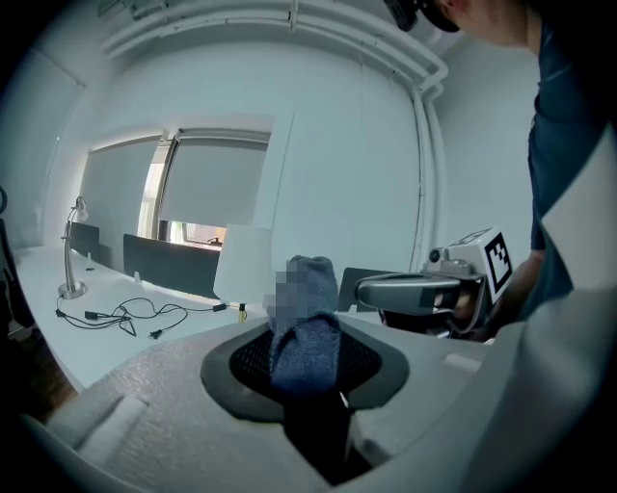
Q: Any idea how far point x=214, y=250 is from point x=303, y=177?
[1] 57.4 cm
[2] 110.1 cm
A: 1
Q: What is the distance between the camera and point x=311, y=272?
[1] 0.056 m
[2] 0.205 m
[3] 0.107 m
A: 3
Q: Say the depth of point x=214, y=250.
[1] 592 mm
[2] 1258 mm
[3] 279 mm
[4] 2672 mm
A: 1
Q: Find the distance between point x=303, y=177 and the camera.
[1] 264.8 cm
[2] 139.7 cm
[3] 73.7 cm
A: 3
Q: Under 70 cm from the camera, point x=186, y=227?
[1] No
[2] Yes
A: 1
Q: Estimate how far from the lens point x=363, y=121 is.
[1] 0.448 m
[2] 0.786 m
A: 2
